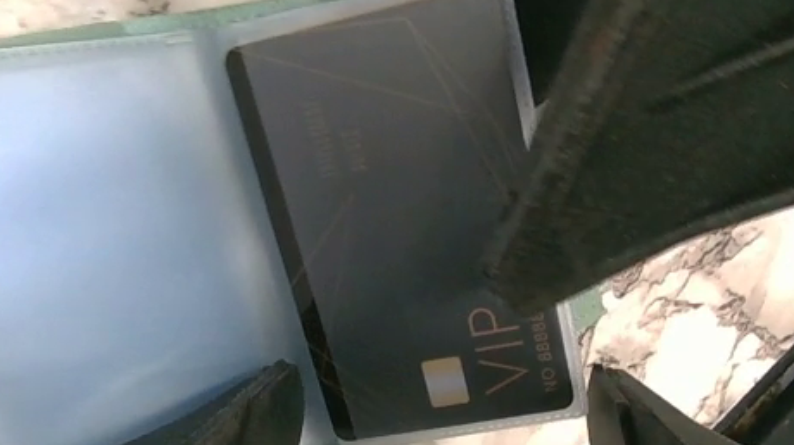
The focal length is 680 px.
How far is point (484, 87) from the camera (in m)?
0.119
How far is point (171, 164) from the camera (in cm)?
13.1
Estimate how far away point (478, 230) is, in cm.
12.8
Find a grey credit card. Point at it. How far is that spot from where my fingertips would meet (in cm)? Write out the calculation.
Where the fingertips would meet: pixel (442, 384), depth ≈ 14.9 cm
Grey credit card: pixel (382, 118), depth ≈ 12.4 cm
Forward = object depth − fingertip depth = 12.4 − 14.9 = -2.5 cm
Right of the fingertips ≈ -1.0 cm
Down from the fingertips ≈ -5.2 cm
Distance = √(forward² + right² + down²) = √((-2.5)² + (-1.0)² + (-5.2)²) = 5.9 cm
